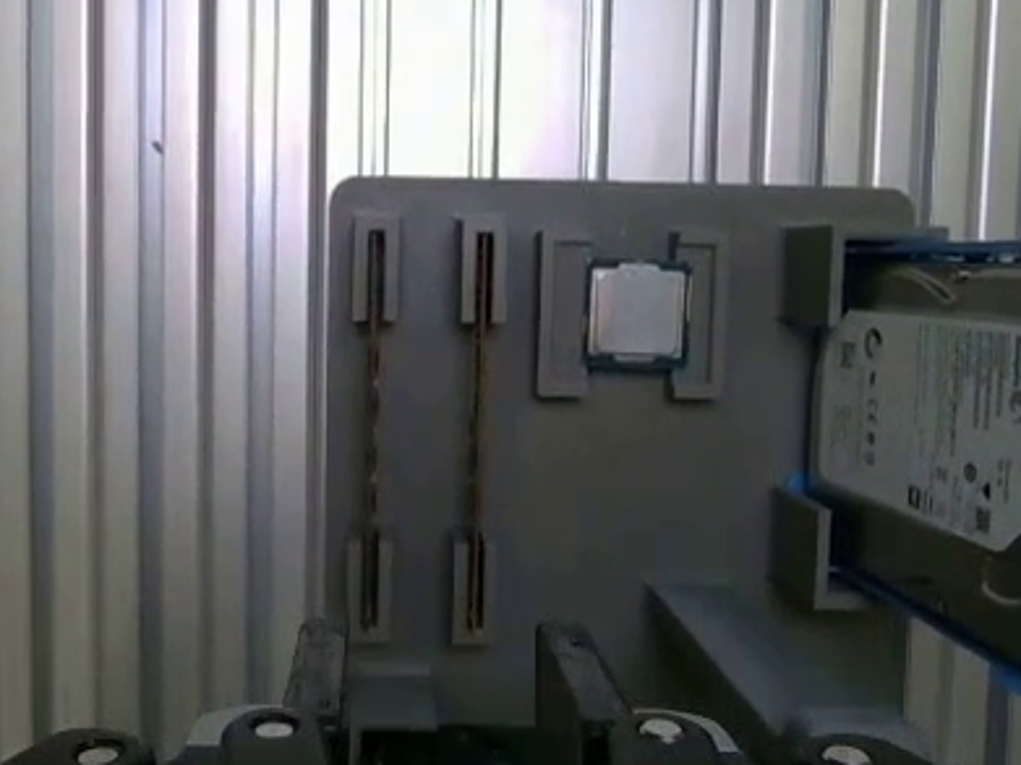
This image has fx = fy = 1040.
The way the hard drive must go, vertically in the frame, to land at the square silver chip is up.
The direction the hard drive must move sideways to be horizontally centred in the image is left.
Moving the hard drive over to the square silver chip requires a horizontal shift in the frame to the left.
